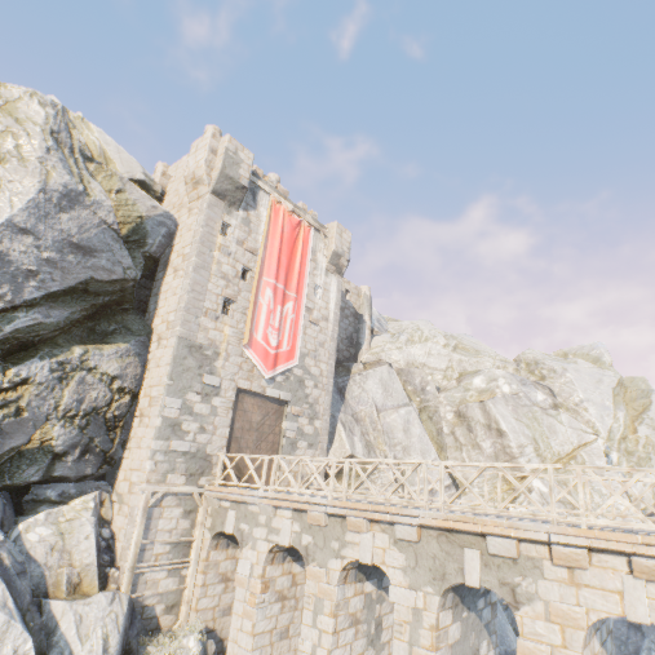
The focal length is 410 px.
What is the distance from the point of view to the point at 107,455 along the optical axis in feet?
49.7

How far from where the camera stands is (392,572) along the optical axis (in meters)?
10.1

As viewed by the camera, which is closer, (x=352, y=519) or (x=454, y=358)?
(x=352, y=519)

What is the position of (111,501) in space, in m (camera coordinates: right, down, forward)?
(-7.59, 6.24, 15.17)

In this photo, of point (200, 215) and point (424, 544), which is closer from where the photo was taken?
point (424, 544)

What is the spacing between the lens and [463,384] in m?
28.6

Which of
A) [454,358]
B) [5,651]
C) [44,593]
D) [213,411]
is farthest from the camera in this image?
[454,358]

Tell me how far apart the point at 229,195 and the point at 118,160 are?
5.27 meters

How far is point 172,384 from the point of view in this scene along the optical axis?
15613mm

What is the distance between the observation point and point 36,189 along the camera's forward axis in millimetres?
13407

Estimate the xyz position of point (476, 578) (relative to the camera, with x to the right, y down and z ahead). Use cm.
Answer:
(332, 558, 875)

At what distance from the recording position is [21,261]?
12742 mm

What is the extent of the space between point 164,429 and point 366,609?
893 cm

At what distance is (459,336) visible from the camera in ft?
118

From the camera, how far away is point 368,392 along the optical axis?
1025 inches

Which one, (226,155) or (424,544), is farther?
(226,155)

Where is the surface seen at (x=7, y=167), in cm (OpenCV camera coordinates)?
(-954, -477, 1344)

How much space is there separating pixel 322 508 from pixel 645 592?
25.2 feet

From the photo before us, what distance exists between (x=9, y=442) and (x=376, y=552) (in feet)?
34.7

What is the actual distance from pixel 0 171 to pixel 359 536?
48.9 ft

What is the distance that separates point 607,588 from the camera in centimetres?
724

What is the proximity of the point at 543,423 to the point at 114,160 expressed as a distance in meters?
27.4

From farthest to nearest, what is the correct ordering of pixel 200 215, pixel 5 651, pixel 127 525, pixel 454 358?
pixel 454 358, pixel 200 215, pixel 127 525, pixel 5 651
